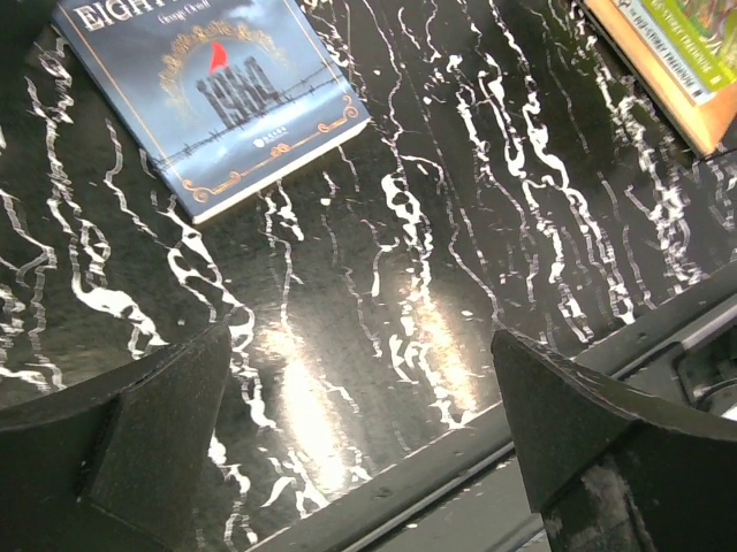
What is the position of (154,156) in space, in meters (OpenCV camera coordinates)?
(-0.134, -0.077, 0.278)

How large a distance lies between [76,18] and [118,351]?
0.207 m

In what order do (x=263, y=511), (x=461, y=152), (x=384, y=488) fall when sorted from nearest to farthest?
(x=263, y=511) → (x=384, y=488) → (x=461, y=152)

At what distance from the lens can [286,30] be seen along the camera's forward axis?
0.317 metres

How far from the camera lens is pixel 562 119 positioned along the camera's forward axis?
44.3cm

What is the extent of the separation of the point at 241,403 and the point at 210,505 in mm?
63

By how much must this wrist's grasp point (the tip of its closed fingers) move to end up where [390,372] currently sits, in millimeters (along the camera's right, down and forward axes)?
(17, 48, 181)

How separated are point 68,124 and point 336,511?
303 mm

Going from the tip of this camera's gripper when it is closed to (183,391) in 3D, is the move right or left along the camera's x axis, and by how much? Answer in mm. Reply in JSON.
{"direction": "left", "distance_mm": 44}

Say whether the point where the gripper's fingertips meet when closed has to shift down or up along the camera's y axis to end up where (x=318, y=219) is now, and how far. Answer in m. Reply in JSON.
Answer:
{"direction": "up", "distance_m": 0.064}

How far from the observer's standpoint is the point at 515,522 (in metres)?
0.344

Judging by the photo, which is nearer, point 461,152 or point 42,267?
point 42,267

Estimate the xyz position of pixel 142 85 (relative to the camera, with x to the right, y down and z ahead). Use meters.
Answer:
(-0.144, -0.124, 0.282)

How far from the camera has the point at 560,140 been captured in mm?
437

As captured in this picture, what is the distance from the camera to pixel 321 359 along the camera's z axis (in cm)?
31.2

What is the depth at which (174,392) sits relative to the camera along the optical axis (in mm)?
104

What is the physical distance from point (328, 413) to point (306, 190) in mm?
160

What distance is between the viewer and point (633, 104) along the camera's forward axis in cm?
48.9

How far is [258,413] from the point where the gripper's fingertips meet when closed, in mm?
172

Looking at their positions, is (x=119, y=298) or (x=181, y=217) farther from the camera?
(x=181, y=217)

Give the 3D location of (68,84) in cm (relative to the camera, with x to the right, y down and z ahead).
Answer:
(-19.2, -12.5, 28.2)

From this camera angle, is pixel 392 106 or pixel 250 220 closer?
pixel 250 220

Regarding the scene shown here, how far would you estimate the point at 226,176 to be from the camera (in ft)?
0.954

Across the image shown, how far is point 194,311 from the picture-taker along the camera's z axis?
28.7 centimetres

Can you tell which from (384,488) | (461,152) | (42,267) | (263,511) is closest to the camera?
(42,267)

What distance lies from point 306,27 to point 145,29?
4.22 inches

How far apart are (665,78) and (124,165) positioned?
547mm
